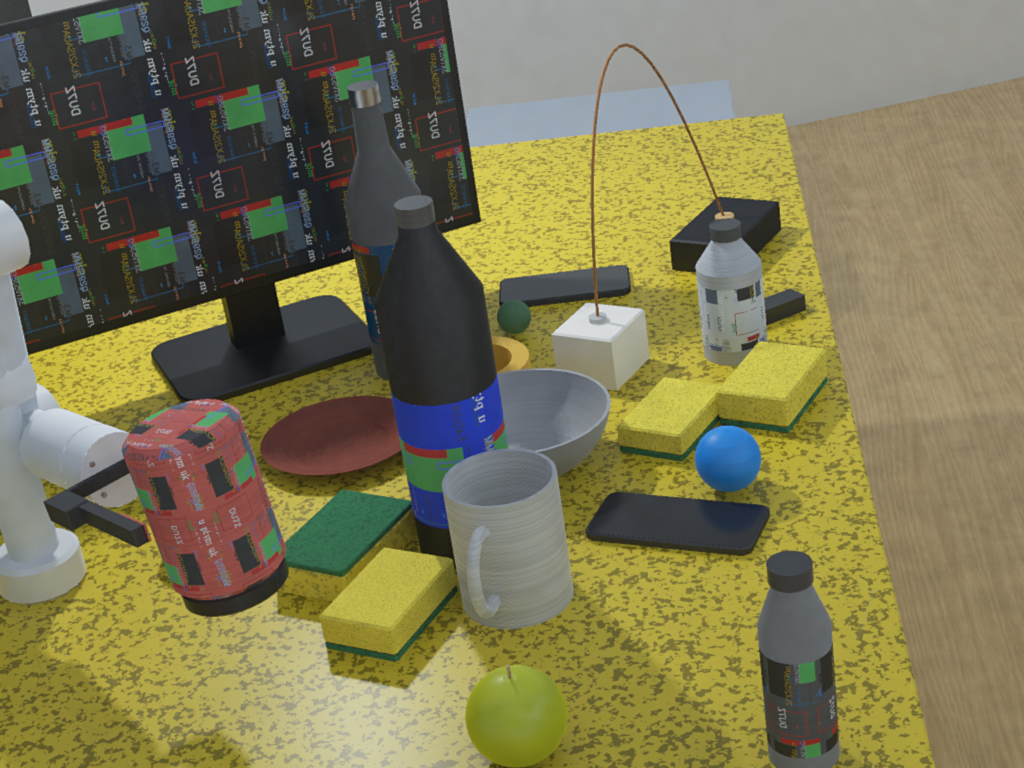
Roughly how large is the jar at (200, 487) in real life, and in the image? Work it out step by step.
Physical span ≈ 15.5 cm
Edge pixels: (171, 407), (245, 609)
Apparent span = √((245 - 171)² + (609 - 407)²) = 215 px
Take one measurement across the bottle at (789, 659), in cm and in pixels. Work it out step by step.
Physical span ≈ 4.7 cm
Edge pixels: (760, 662), (833, 657)
Apparent span = √((833 - 760)² + (662 - 657)²) = 73 px
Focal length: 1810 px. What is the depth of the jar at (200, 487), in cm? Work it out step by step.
Depth = focal length × physical span / apparent span = 1810 × 15.5 / 215 = 130.5 cm
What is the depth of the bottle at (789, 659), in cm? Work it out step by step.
Depth = focal length × physical span / apparent span = 1810 × 4.7 / 73 = 116.5 cm
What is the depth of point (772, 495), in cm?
154.3
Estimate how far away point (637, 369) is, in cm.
178.2
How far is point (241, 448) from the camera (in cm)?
127.4
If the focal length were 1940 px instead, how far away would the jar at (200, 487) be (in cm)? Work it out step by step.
Depth = focal length × physical span / apparent span = 1940 × 15.5 / 215 = 139.9 cm
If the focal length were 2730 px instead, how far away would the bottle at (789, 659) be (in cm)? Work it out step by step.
Depth = focal length × physical span / apparent span = 2730 × 4.7 / 73 = 175.8 cm
